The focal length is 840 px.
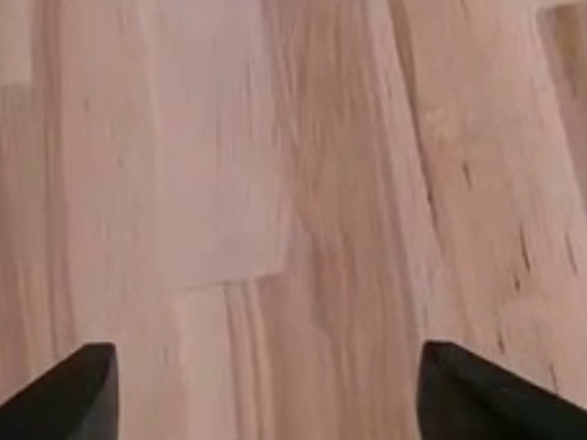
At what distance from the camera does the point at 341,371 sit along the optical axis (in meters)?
0.27

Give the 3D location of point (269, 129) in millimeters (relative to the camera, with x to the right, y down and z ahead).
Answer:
(-9, -31, 288)

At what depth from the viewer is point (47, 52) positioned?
0.999 feet

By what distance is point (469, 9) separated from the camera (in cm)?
29.2

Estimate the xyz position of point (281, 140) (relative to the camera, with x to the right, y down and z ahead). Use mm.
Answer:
(-5, -27, 287)

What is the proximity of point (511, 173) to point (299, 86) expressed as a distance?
76mm

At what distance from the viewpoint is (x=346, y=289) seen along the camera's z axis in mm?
272

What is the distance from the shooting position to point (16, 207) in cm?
29.1

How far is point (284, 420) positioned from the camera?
263 millimetres

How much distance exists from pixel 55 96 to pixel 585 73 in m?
0.18

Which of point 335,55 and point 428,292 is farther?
point 335,55

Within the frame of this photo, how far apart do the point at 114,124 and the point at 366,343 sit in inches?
4.62

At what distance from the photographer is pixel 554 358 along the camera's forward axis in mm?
261

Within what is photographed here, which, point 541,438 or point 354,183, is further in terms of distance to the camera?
point 354,183

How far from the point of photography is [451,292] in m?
0.27

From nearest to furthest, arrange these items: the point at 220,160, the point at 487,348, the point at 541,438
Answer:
the point at 541,438
the point at 487,348
the point at 220,160

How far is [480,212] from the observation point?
0.900 feet

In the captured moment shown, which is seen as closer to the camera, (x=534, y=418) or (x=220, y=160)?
(x=534, y=418)

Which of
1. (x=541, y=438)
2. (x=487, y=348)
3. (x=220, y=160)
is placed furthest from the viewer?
(x=220, y=160)

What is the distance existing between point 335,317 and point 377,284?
0.02 metres

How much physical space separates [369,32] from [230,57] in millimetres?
49

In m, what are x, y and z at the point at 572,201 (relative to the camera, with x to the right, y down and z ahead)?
(0.087, -0.006, 0.272)
